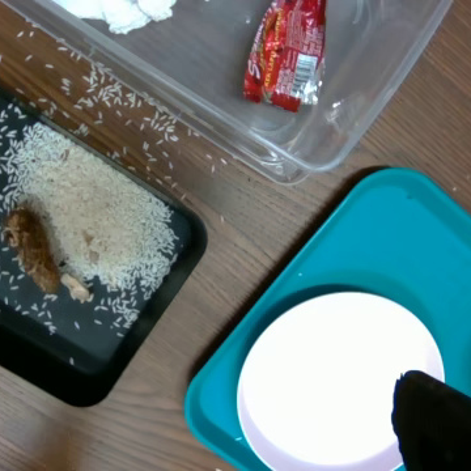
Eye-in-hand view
What is the distance that the fingertips are from the red wrapper? (Unit: cm) 29.3 centimetres
Along the gripper's forward direction, how far do the fingertips have left to the teal tray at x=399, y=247? (Unit: cm) 26.5 centimetres
Relative to the gripper, how far over to the left or right is the white plate at x=330, y=357? (Unit: cm) right 12.3 centimetres
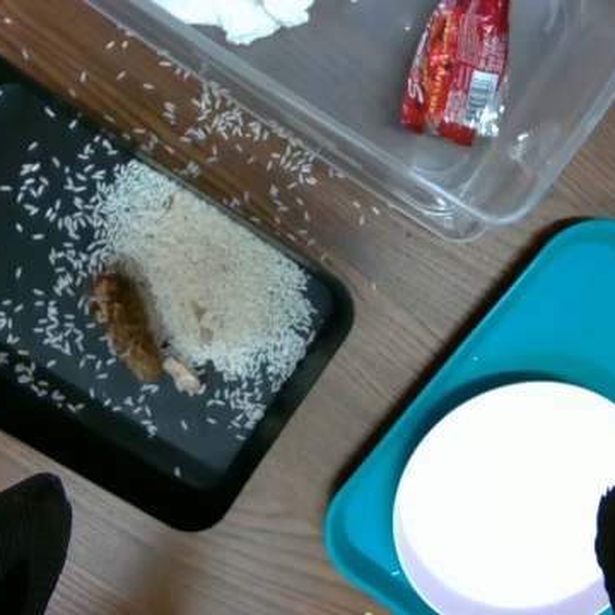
What is the distance that the fingertips are from the white plate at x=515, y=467? (Unit: cm) 32.6 centimetres
Along the gripper's forward direction, how far do the fingertips have left to the red wrapper? (Unit: cm) 27.9 centimetres
Relative to the gripper, how far over to the left or right is the teal tray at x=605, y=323? (Unit: cm) right 18.3 centimetres
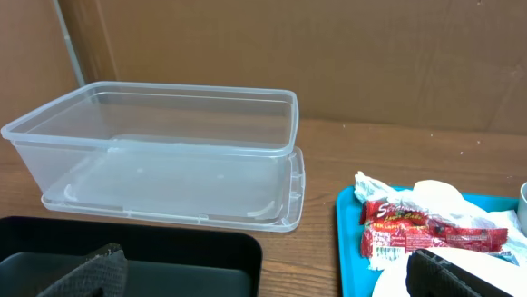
What is the distance that the fingertips are from the white plate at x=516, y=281? (Unit: cm) 28.6 centimetres
Along the gripper's forward direction, how far do the fingertips have left to the black tray at x=193, y=267? (Unit: cm) 13.9 centimetres
Relative to the gripper, how far over to the left or right is the teal tray at x=359, y=277? (Unit: cm) right 8.8 centimetres
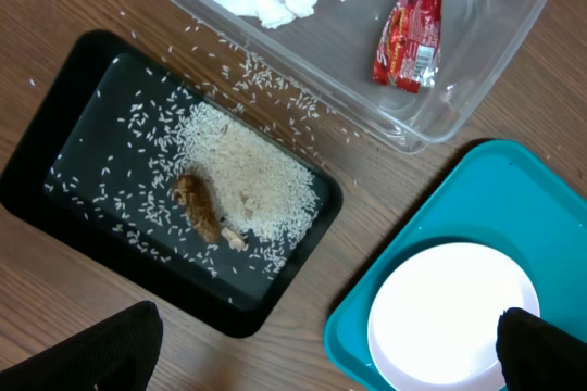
What is the distance that the fingertips are from the red wrapper? (Unit: cm) 29.3 centimetres
Along the gripper's forward direction, how far do the fingertips have left to the white plate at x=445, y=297? (Unit: cm) 22.9 centimetres
Relative to the gripper, how far over to the left or right is the black tray at x=75, y=135? (Unit: cm) left 25.0 centimetres
